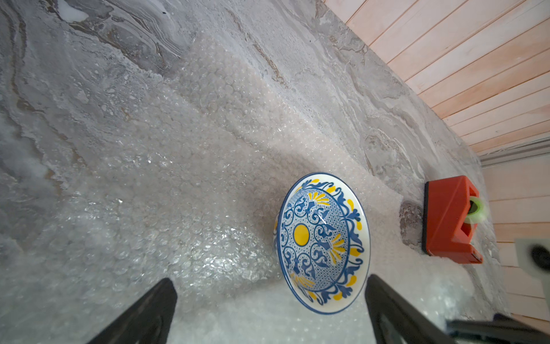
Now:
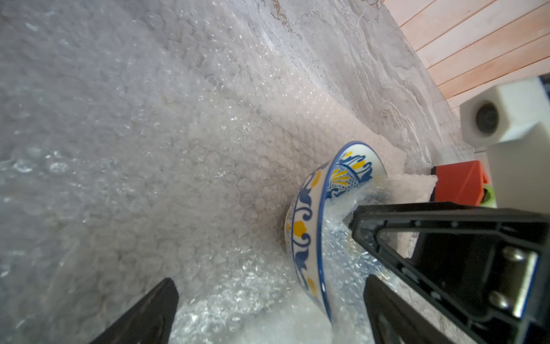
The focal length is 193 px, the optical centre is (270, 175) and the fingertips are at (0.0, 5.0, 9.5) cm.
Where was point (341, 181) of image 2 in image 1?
[323, 202]
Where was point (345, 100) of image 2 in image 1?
[333, 132]
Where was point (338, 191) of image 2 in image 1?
[323, 210]
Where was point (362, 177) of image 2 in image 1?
[337, 199]
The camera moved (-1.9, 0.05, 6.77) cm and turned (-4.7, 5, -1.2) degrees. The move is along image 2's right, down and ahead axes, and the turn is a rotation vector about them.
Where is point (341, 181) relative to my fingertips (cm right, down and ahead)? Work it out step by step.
In image 1: (323, 202)
Lens distortion: small
Corrected for the turn = (323, 202) rotated by (4.7, -5, 1.2) degrees = (305, 187)
Parallax in x = 305 − 341 = -36 px
Pixels from centre = 305 − 270 = 35 px
Depth = (focal length × move right − pixels from centre × move ahead) / parallax = (193 × (-1.9) − 35 × 6.77) / (-36) = (-366.7 − 236.95) / (-36) = -603.65 / (-36) = 16.8 cm
Right of the camera = (x − centre x) × depth / focal length = (341 − 270) × 16.8 / 193 = 6.2 cm
Down from the camera = (y − centre y) × depth / focal length = (181 − 175) × 16.8 / 193 = 0.5 cm
Offset = (right, down, depth) − fingertips = (6.2, 0.5, 16.8) − (0.0, 5.0, 9.5) = (6.2, -4.5, 7.3) cm
If I closed now, would that point be between the fingertips? no
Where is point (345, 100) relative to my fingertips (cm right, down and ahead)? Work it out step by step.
In image 1: (333, 132)
Lens distortion: small
Corrected for the turn = (333, 132) rotated by (4.7, -5, 1.2) degrees = (317, 117)
Parallax in x = 317 − 345 = -28 px
Pixels from centre = 317 − 270 = 47 px
Depth = (focal length × move right − pixels from centre × move ahead) / parallax = (193 × (-1.9) − 47 × 6.77) / (-28) = (-366.7 − 318.19) / (-28) = -684.89 / (-28) = 24.5 cm
Right of the camera ≈ 9.6 cm
Down from the camera ≈ -9.0 cm
Offset = (right, down, depth) − fingertips = (9.6, -9.0, 24.5) − (0.0, 5.0, 9.5) = (9.6, -14.0, 15.0) cm
If I closed now, would that point be between the fingertips? no
